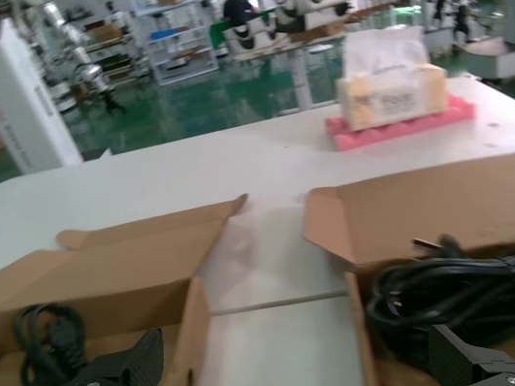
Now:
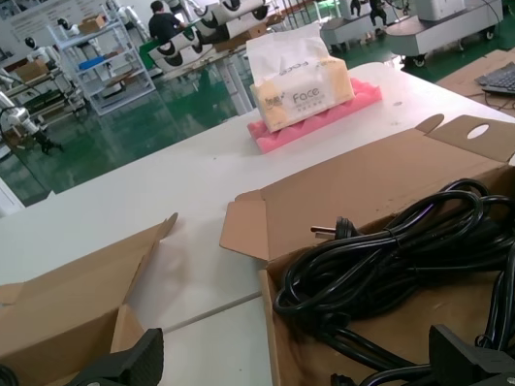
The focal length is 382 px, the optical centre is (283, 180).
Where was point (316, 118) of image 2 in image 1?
[401, 125]
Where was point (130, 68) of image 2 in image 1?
[197, 44]
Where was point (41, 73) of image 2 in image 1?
[114, 36]
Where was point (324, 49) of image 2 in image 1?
[423, 55]
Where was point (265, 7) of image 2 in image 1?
[345, 4]
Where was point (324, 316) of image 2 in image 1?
[413, 336]
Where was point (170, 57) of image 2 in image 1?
[244, 39]
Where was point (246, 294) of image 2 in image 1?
[318, 292]
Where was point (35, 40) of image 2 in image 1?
[115, 4]
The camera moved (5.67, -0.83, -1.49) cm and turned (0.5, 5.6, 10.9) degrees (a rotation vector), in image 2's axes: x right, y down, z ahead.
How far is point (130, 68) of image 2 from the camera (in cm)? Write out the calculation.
In image 1: (197, 44)
Lens distortion: small
Without the rotation = (197, 44) rotated by (-0.5, -5.6, -10.9) degrees = (132, 66)
Parallax in x = 132 - 130 = 2 px, too small to triangulate
Estimated depth: about 537.0 cm
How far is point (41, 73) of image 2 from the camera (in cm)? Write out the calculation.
In image 1: (114, 36)
Lens distortion: small
Without the rotation = (114, 36) rotated by (-0.5, -5.6, -10.9) degrees = (42, 72)
Parallax in x = 42 - 41 = 1 px, too small to triangulate
Estimated depth: about 512.5 cm
